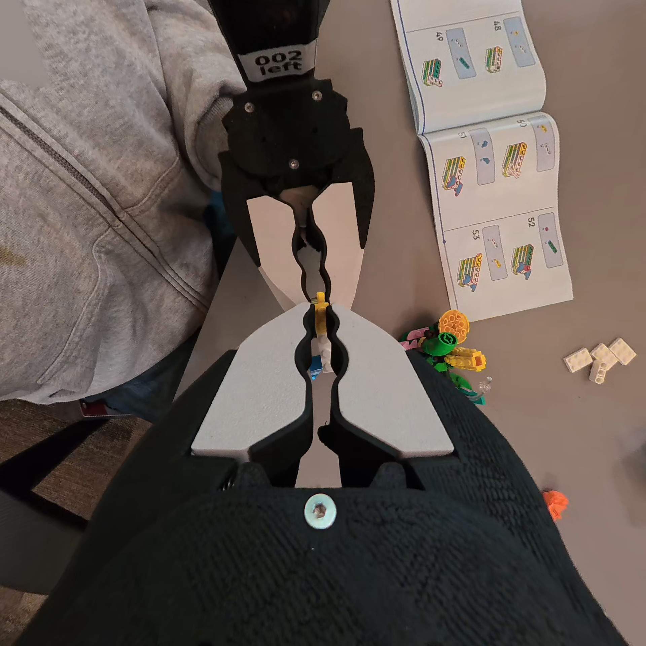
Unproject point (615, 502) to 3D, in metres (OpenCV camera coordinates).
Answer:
(0.309, 0.189, 0.286)

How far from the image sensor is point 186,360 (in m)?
0.389

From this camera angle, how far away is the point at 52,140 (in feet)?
0.520

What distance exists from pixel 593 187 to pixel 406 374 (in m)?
0.349

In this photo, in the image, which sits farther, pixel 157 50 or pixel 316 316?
pixel 157 50

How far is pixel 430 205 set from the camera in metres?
0.273

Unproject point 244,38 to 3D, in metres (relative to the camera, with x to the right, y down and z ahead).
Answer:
(-0.034, -0.122, 0.116)

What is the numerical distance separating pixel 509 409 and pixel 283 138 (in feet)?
1.046

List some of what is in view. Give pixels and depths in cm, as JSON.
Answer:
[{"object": "open instruction booklet", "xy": [489, 157], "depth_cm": 26.0}]

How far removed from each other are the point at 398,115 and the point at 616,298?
29.0 centimetres

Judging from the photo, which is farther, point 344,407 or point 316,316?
point 316,316

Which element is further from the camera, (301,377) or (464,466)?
(301,377)

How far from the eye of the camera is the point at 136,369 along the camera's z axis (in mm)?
316

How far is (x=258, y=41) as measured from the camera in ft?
0.393

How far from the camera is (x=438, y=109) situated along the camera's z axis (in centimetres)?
26.1

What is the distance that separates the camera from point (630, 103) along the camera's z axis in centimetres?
27.3

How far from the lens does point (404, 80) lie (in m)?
0.269
